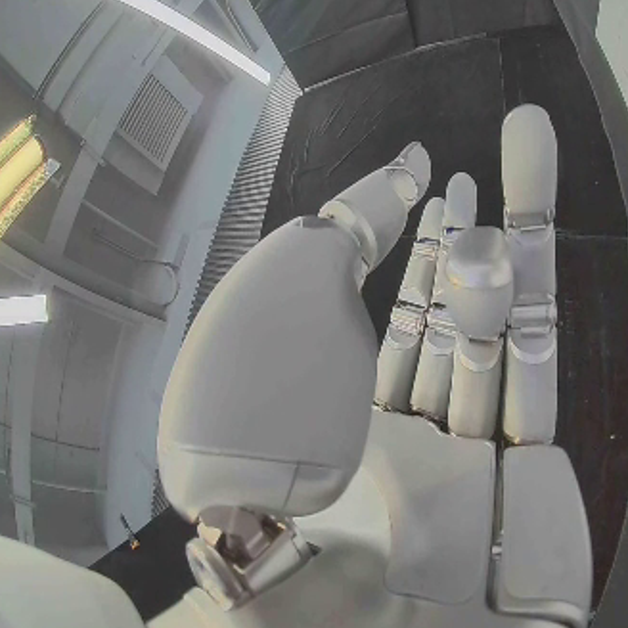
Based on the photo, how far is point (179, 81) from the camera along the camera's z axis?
5.255 ft

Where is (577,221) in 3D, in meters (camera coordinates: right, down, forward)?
(0.733, -0.181, 0.463)

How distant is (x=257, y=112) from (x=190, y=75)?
28.06 inches

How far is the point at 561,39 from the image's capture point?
0.460m

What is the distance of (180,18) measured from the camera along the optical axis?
982 millimetres

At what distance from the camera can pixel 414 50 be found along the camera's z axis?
916 mm

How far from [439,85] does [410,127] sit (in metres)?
0.216

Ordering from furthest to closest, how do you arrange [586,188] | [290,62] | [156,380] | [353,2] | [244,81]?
[244,81]
[156,380]
[290,62]
[353,2]
[586,188]

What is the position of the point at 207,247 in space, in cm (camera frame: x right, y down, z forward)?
(-67.9, -31.4, 157.3)

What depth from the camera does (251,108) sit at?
1.832 metres

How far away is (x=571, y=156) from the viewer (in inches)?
18.55

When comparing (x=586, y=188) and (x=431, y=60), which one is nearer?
(x=586, y=188)

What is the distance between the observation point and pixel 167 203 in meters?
1.735

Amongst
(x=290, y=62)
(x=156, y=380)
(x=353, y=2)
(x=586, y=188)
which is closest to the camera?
(x=586, y=188)

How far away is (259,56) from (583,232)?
8.454ft

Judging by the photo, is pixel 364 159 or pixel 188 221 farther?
pixel 188 221

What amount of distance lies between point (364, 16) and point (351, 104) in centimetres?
36.8

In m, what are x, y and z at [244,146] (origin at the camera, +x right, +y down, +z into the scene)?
(-0.555, -0.976, 1.758)

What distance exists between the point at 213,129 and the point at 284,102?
2.449 feet

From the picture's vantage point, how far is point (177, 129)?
1712 mm

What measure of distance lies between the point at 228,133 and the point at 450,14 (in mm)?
1717

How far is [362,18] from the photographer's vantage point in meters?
0.879

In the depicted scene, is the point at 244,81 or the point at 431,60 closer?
the point at 431,60
